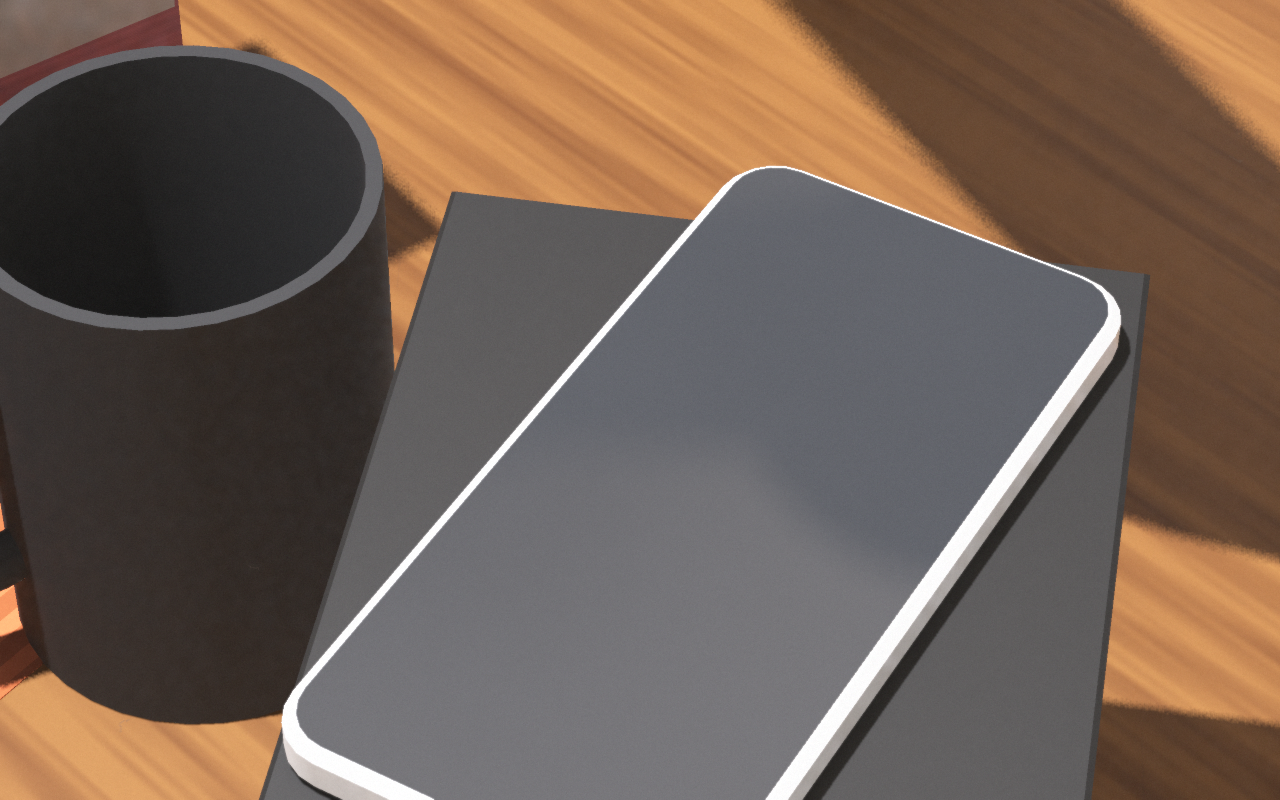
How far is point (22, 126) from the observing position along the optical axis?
2.157 ft

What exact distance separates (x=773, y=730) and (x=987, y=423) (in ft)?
0.228

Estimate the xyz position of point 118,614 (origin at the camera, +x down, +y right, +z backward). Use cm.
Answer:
(3.8, -9.3, -66.6)

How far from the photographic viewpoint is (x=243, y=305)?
2.030 feet

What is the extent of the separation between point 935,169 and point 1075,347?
227mm

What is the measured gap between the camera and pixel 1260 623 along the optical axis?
0.704 m

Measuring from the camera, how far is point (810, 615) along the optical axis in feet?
1.751

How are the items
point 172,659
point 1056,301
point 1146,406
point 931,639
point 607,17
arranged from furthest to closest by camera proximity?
point 607,17 > point 1146,406 > point 172,659 > point 1056,301 > point 931,639

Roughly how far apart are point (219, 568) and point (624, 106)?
19.4 centimetres

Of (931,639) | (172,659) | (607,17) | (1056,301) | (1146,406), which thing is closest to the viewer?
(931,639)

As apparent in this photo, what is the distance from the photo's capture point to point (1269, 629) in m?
0.703

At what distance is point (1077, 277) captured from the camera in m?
0.585

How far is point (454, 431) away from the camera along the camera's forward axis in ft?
1.875

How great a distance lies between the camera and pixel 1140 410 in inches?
29.31

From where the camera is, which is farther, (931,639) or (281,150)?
(281,150)

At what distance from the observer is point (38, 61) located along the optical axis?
2.266 feet

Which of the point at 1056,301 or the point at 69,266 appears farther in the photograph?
the point at 69,266

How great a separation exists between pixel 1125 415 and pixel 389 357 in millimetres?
150

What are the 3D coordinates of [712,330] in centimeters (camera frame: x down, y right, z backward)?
(-1.1, 1.1, -57.6)

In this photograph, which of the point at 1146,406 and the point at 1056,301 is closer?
the point at 1056,301

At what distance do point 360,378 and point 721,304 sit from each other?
0.094 m

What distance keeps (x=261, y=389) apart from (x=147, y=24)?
0.104 metres

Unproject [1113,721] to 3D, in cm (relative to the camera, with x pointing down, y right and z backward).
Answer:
(5.9, 8.7, -68.6)
